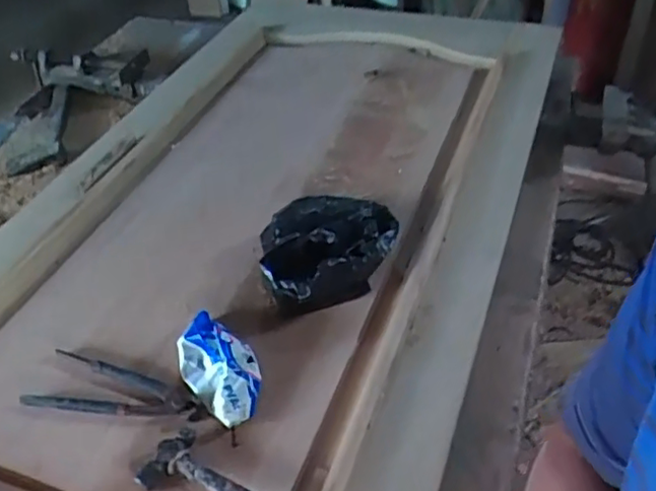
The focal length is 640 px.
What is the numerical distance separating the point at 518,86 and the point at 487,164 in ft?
0.952

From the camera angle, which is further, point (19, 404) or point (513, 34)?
point (513, 34)

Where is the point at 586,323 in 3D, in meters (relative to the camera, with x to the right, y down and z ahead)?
(0.808, 0.243, 2.008)

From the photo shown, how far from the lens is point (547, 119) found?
1.286 m

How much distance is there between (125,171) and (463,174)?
58.8cm

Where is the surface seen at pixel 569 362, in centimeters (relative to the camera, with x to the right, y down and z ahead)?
(71.2, 34.6, 189.7)

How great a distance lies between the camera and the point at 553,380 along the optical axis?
6.151 feet

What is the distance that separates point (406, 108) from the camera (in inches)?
49.97

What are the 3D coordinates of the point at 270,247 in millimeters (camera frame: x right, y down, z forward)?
(-80, 2, 897)

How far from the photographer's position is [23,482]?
2.369ft

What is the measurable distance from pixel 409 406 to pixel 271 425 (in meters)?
0.165

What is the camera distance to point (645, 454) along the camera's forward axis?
0.326 meters

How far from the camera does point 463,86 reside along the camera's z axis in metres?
1.323

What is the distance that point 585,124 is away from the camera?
1.392 m

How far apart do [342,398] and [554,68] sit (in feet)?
3.188

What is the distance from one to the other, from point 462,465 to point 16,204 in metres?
1.007

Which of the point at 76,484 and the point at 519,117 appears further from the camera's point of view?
the point at 519,117

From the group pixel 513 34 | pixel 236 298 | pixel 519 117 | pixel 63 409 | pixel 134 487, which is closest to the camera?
pixel 134 487

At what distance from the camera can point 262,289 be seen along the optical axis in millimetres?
912

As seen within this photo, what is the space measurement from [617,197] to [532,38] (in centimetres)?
127.7

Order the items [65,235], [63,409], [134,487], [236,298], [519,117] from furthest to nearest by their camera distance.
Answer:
[519,117] → [65,235] → [236,298] → [63,409] → [134,487]

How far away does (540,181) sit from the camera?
3.880 ft

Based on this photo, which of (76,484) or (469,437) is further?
(469,437)
